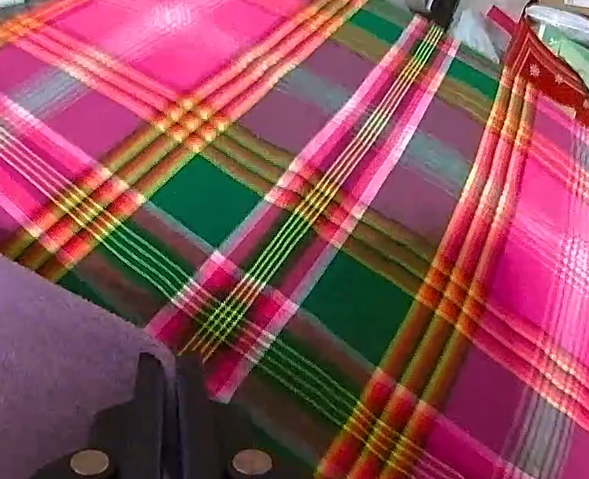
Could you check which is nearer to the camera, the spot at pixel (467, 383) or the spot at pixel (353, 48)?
the spot at pixel (467, 383)
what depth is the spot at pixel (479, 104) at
~28.1 centimeters
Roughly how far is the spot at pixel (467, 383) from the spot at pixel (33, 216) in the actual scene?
~18.3 centimeters
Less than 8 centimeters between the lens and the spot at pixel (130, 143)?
no
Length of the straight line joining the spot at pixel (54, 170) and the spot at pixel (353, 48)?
~19.5 centimeters
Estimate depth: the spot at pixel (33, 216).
~17.1 centimeters
